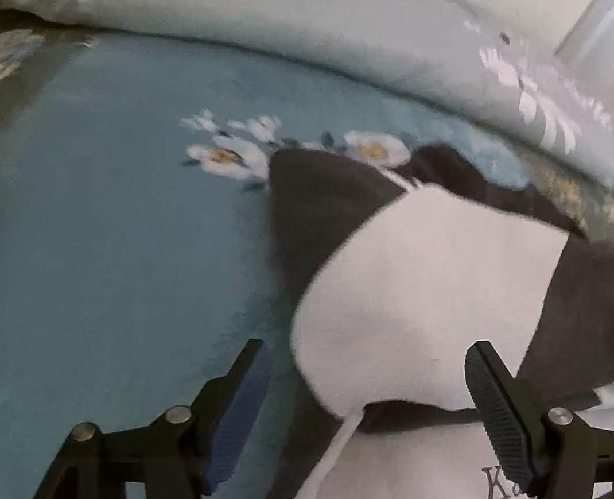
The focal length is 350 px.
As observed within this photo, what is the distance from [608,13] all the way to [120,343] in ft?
12.318

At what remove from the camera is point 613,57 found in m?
1.736

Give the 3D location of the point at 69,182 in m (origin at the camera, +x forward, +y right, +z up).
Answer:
(0.210, -0.174, 0.046)

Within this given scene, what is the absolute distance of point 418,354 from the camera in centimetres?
14.7

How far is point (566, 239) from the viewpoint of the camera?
22.1 cm

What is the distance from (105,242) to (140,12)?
30.3 centimetres

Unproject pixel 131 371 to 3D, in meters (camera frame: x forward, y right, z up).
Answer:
(0.159, -0.093, -0.062)

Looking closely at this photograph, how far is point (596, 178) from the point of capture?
429 mm

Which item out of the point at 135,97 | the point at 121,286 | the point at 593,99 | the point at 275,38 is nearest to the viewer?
the point at 121,286

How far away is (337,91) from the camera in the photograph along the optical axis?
351 mm

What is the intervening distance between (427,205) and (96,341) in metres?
0.207

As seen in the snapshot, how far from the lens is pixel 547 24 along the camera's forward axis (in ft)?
3.813

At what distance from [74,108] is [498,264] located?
361 mm

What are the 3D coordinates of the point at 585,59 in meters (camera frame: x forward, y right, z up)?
(2.047, 2.390, 1.729)

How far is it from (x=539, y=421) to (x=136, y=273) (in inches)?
7.95

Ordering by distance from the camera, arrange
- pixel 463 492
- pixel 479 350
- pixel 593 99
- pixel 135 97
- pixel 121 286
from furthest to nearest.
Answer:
pixel 593 99
pixel 135 97
pixel 121 286
pixel 463 492
pixel 479 350

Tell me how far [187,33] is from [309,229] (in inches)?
12.30

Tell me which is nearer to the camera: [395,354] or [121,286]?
[395,354]

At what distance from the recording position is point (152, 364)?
0.165 m

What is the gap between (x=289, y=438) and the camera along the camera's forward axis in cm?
15.9

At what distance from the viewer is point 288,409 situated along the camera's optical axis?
0.169 meters

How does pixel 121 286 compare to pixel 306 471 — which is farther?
pixel 121 286

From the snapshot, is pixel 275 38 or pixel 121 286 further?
pixel 275 38
